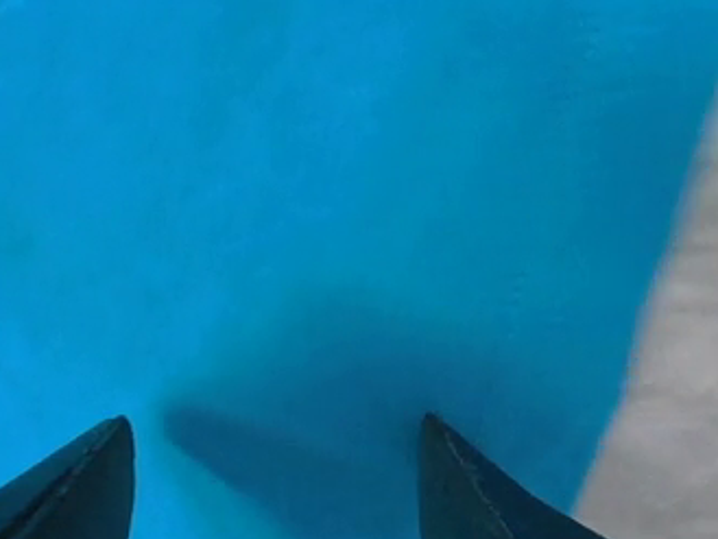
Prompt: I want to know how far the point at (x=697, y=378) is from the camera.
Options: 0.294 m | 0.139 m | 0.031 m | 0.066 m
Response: 0.139 m

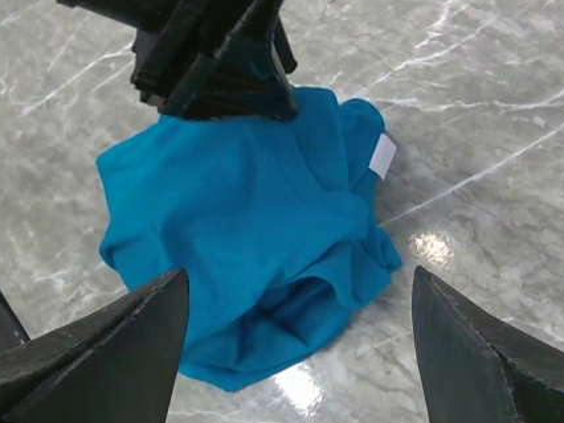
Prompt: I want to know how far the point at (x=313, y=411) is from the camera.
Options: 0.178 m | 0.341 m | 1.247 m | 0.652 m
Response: 0.341 m

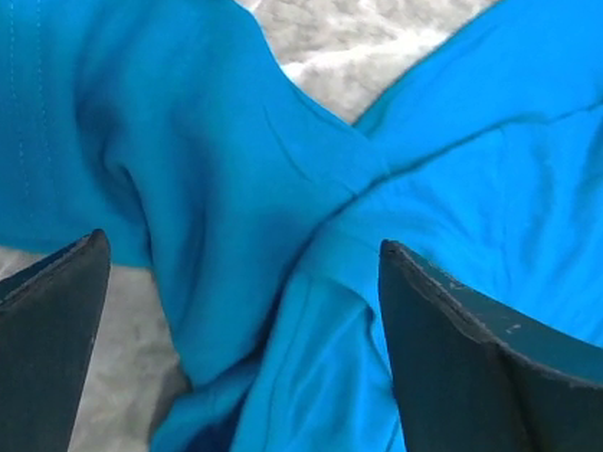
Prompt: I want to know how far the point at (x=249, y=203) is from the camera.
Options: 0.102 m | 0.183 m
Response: 0.183 m

